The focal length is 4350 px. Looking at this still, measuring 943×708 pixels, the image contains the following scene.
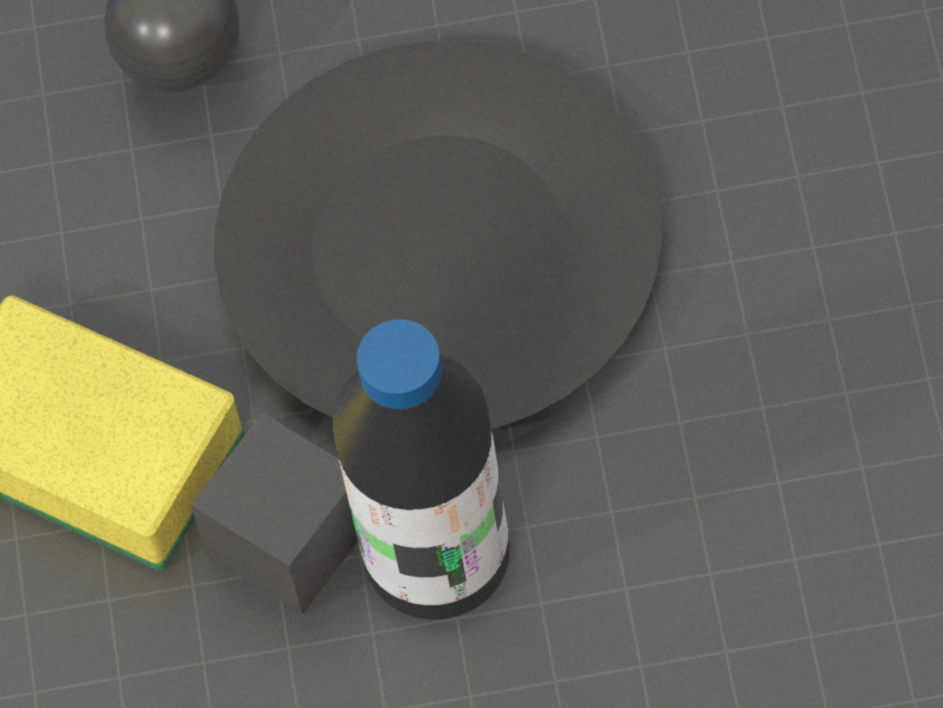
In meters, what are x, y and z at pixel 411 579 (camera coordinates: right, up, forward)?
(-0.023, -0.087, 1.686)

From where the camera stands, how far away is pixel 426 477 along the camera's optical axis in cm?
160.8

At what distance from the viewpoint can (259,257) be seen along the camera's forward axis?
5.859 feet

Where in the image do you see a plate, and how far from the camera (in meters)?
(440, 223), 1.795 meters

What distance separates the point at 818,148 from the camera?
180.2cm

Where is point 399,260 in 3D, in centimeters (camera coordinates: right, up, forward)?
(-3.0, 3.9, 178.9)

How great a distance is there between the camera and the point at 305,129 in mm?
1811

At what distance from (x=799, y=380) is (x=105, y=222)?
11.72 inches

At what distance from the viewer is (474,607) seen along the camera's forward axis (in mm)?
1719

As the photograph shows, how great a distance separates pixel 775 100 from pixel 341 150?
0.182m

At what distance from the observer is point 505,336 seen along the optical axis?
1.769 meters

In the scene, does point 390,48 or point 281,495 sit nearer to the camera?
point 281,495

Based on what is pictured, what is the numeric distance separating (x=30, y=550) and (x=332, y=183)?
0.201 meters

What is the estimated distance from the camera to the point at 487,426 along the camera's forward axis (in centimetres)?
162.1

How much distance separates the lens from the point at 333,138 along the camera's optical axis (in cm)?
181.0

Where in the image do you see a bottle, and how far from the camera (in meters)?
[421,475], 1.608 meters

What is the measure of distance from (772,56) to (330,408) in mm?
246

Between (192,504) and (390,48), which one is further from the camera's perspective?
(390,48)
